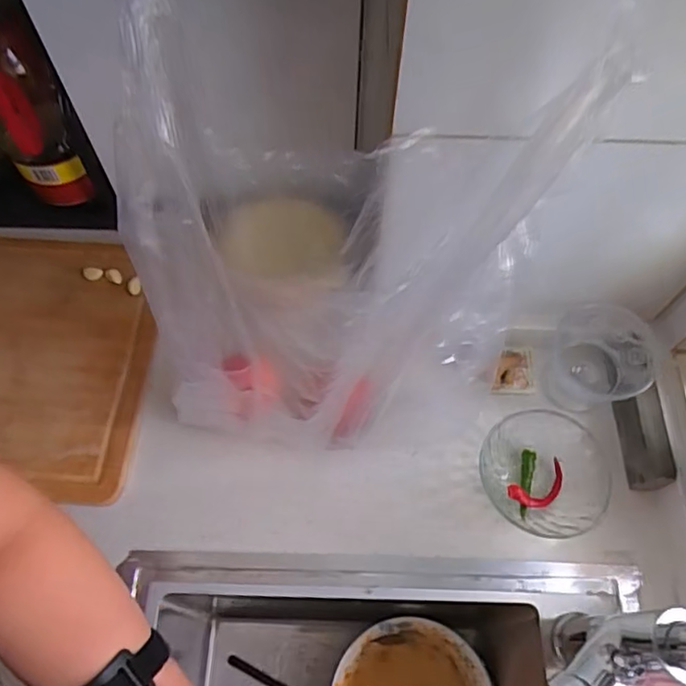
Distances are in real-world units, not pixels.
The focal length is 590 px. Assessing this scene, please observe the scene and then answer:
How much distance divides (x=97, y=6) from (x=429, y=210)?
29.0 cm

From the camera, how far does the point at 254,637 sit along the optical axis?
711 millimetres

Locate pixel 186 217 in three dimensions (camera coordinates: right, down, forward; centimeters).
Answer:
(-8.6, -6.8, 32.4)

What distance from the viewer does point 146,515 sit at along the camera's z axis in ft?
1.883

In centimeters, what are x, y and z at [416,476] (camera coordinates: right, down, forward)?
(7.3, 13.3, 59.0)

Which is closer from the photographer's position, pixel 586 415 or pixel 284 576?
pixel 284 576

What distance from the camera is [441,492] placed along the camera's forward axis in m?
0.587

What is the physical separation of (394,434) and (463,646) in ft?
0.906

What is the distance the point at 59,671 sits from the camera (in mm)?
369

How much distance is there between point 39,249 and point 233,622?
499 mm

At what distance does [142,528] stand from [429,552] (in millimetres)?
277

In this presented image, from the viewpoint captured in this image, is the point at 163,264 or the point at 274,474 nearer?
the point at 163,264

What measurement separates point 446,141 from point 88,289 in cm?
43.9

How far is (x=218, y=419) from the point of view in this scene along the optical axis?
1.837 ft

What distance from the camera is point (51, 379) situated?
0.604 m

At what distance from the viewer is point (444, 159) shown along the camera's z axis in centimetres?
40.8

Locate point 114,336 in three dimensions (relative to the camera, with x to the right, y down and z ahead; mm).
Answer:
(-248, -8, 640)

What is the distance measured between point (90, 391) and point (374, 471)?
0.297 meters

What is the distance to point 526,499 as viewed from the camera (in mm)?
570

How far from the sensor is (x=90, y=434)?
0.583m

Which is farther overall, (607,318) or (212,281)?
(607,318)

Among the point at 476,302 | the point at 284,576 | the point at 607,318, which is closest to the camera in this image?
the point at 476,302

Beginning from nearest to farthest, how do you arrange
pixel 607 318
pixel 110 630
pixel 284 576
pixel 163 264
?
pixel 163 264 < pixel 110 630 < pixel 284 576 < pixel 607 318
